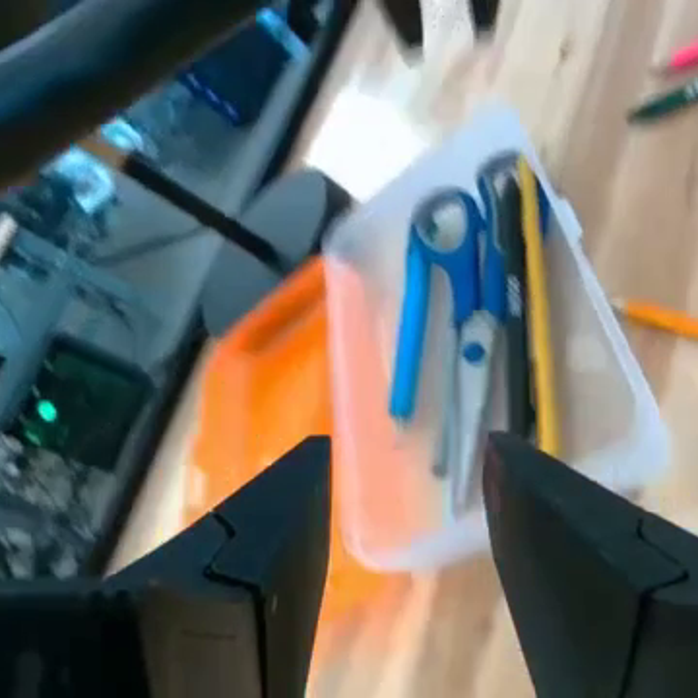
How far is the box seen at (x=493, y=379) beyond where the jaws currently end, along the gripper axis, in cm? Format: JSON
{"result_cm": 17.2}
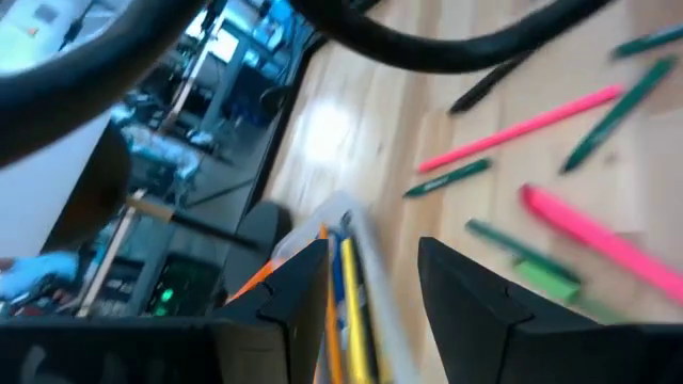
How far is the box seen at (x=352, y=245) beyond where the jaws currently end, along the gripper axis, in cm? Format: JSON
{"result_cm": 20.5}
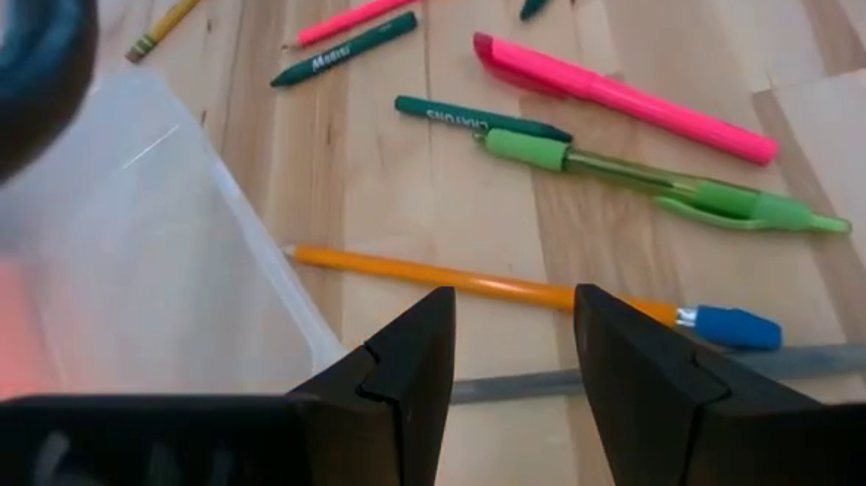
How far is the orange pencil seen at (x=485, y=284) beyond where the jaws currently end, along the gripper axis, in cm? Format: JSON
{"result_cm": 6.7}
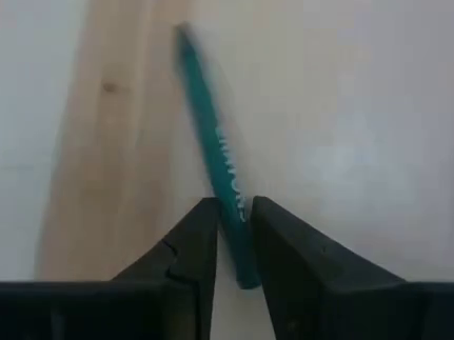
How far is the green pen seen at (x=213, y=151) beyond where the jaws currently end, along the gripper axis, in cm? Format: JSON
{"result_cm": 0.9}
